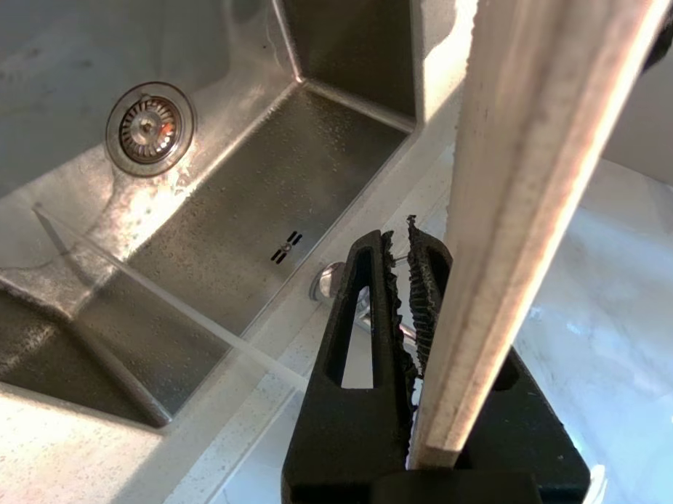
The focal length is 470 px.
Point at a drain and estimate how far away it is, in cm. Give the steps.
Position in the image: (150, 124)
Opposite edges: (150, 83), (150, 176)
Apparent span = 176 - 83 = 93 px
True span ≈ 11.2 cm
Depth = focal length × true span / apparent span = 470 × 11.2 / 93 = 56.6 cm
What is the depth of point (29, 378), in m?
0.360
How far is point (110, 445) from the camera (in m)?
0.426
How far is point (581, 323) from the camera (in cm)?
60.7
